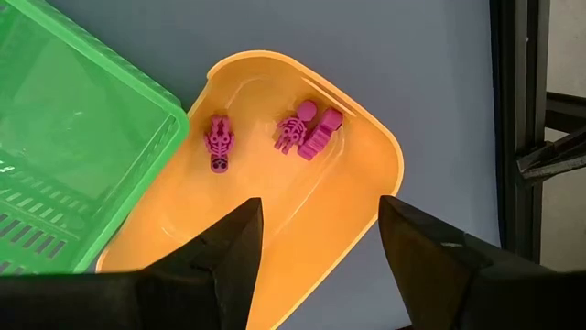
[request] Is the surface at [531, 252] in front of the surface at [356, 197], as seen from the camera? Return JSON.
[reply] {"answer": false}
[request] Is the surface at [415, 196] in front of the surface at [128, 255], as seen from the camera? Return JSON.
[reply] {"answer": false}
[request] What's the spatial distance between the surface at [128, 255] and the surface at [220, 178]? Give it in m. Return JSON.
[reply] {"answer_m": 0.069}
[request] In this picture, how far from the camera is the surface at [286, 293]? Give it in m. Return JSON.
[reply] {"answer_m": 0.177}
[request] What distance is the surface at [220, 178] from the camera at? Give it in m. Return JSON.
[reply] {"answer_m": 0.196}
